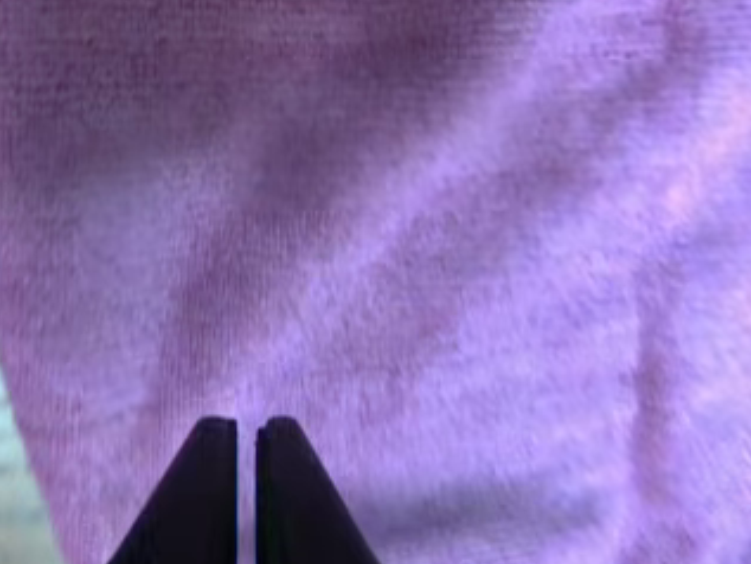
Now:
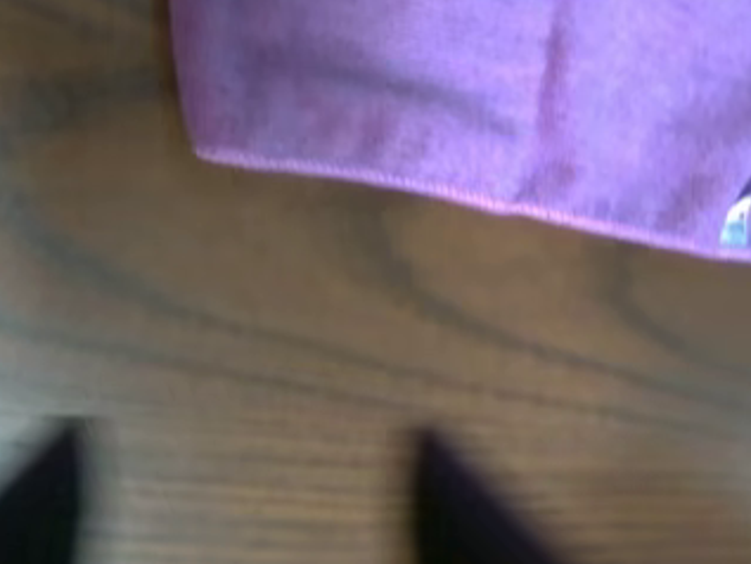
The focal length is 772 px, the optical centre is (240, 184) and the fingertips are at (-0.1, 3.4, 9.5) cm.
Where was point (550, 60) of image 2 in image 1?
[643, 401]
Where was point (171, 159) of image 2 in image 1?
out of view
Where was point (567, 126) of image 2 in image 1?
[680, 488]
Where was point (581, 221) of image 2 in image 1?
out of view
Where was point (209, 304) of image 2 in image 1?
out of view
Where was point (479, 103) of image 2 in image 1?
[537, 489]
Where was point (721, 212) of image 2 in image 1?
out of view
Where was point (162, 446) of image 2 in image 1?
out of view
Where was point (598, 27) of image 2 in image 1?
[715, 340]
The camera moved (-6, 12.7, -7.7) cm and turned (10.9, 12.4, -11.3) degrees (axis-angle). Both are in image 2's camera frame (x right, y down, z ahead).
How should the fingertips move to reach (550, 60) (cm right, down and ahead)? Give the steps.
Match in image 1: (643, 401)
Lens distortion: small
Corrected for the turn = (643, 401) rotated by (-10.9, -12.4, 11.3) degrees = (410, 606)
Parallax in y = 606 − 60 = 546 px
Pixels from centre = 606 − 184 = 422 px
Depth = (focal length × move down − pixels from centre × move ahead) ÷ parallax = (772 × 12.7 − 422 × (-7.7)) ÷ 546 = (9804.4 − (-3249.4)) ÷ 546 = 13053.8 ÷ 546 = 23.9 cm
Right of the camera = (x − centre x) × depth ÷ focal length = (550 − 240) × 23.9 ÷ 772 = 9.6 cm
Down from the camera = (y − centre y) × depth ÷ focal length = (60 − 184) × 23.9 ÷ 772 = -3.8 cm
Offset = (right, down, depth) − fingertips = (9.6, -3.8, 23.9) − (-0.1, 3.4, 9.5) = (9.7, -7.2, 14.4) cm
Between the fingers? no
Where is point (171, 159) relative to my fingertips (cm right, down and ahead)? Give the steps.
Match in image 1: out of view, so can't triangulate
Depth ≈ 20.9 cm
Right of the camera = (x − centre x) × depth ÷ focal length = (171 − 240) × 20.9 ÷ 772 = -1.9 cm
Down from the camera = (y − centre y) × depth ÷ focal length = (159 − 184) × 20.9 ÷ 772 = -0.7 cm
Offset = (right, down, depth) − fingertips = (-1.9, -0.7, 20.9) − (-0.1, 3.4, 9.5) = (-1.8, -4.1, 11.4) cm
Between the fingers? no
